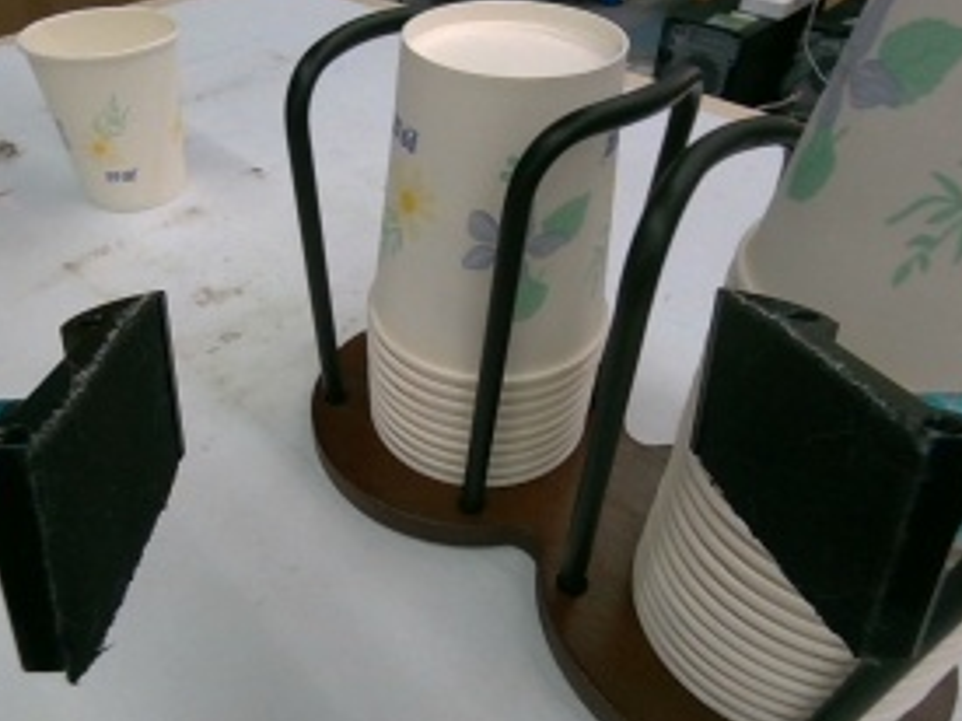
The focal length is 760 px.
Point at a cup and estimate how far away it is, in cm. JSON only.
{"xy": [106, 68], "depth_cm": 33.4}
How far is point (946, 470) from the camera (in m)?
0.067
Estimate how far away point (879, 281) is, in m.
0.113
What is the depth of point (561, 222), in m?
0.182
